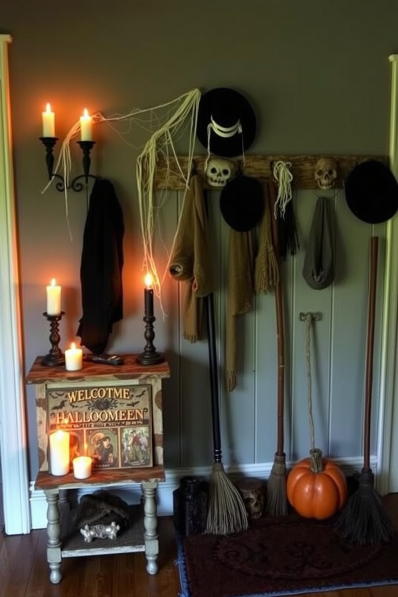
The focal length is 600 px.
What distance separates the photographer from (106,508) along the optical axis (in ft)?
7.80

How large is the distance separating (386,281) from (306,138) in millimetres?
742

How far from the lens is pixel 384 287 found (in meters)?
2.75

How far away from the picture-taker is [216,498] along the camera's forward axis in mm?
2521

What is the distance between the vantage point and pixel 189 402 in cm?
268

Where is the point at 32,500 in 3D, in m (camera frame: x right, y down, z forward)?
(-0.72, 0.87, 2.58)

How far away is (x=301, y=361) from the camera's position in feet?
9.00

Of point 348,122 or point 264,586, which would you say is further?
point 348,122

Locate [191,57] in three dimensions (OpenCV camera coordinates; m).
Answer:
(-0.03, -0.99, 2.48)

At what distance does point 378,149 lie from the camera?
2.66 m

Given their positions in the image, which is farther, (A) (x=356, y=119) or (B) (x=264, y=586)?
(A) (x=356, y=119)

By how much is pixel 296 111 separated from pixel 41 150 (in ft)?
3.57

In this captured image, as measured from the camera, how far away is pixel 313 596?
2.11m

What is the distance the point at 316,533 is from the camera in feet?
8.13

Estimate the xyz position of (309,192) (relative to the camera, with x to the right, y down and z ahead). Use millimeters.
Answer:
(486, -467, 2639)

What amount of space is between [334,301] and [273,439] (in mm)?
694

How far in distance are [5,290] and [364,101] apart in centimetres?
174

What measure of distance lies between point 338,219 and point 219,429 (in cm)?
107

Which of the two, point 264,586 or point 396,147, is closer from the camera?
point 264,586

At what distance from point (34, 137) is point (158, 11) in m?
0.72

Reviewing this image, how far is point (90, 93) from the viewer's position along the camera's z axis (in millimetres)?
2436
